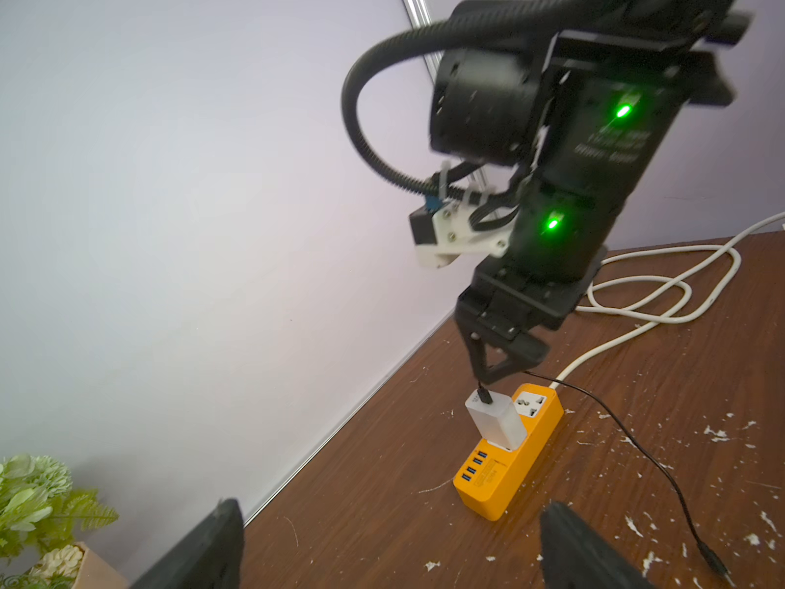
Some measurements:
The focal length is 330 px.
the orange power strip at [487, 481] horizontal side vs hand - Right
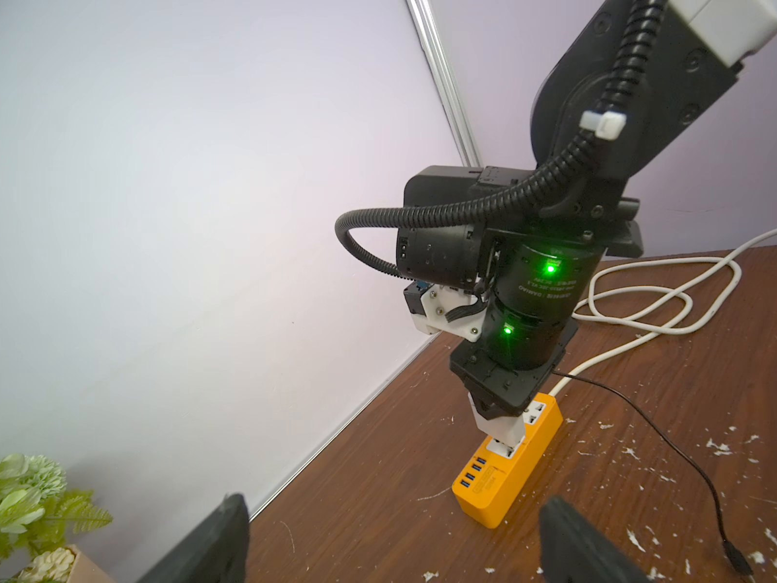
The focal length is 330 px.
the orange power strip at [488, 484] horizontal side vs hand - Right
